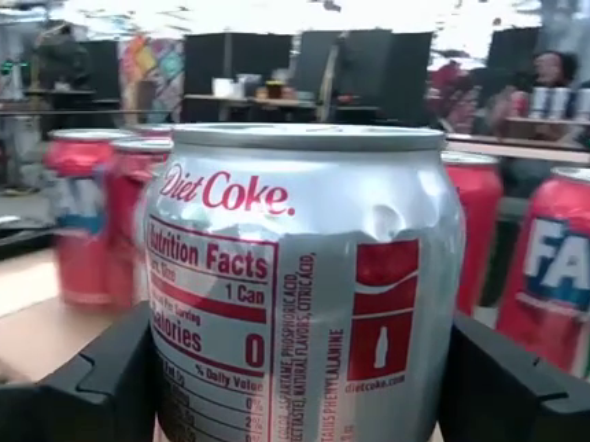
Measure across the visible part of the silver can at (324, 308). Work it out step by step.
Real size ~ 5.2 cm
Opposite edges: (151, 308), (452, 308)
Size in the image = 452 - 151 = 301 px
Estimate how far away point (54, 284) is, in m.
0.455
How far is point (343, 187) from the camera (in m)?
0.066
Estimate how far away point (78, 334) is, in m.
0.285
